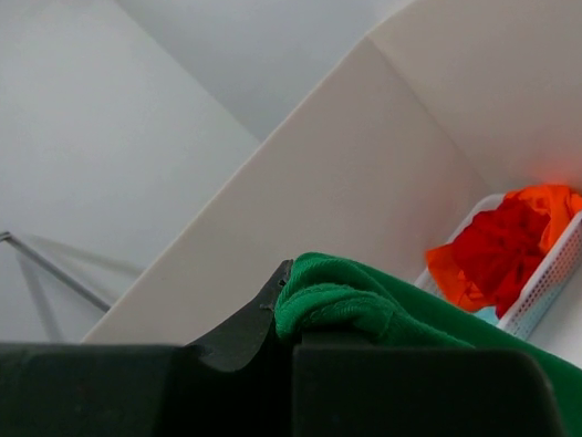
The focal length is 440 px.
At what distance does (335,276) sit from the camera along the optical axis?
0.098 metres

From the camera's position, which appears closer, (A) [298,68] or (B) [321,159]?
(B) [321,159]

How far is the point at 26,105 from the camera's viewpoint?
1918mm

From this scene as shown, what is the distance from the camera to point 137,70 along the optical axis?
2020 millimetres

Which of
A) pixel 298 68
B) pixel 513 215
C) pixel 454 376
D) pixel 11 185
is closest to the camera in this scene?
pixel 454 376

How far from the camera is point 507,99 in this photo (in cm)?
71.7

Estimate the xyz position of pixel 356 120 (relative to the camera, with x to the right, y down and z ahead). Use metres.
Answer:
(0.134, -0.199, 0.871)

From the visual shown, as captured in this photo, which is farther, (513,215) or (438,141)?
(438,141)

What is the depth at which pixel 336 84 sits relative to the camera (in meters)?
0.851

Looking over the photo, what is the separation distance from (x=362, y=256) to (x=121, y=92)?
1.588m

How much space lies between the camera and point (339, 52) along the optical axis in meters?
1.023

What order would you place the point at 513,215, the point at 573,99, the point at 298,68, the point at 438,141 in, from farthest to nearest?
1. the point at 298,68
2. the point at 438,141
3. the point at 513,215
4. the point at 573,99

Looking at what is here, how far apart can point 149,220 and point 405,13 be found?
1.663m

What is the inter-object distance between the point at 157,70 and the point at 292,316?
2.167m

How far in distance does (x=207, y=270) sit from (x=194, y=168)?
140.4cm

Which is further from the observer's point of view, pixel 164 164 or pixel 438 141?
pixel 164 164

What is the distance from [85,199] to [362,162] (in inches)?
61.73

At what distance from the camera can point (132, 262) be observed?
2.105 meters

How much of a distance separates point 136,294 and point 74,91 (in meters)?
1.541

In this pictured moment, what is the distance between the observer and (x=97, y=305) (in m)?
2.075

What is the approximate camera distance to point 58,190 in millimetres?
1986

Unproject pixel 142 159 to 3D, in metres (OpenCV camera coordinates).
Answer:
(-0.695, -0.275, 2.065)

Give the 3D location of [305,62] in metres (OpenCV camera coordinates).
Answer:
(0.042, -0.427, 1.181)
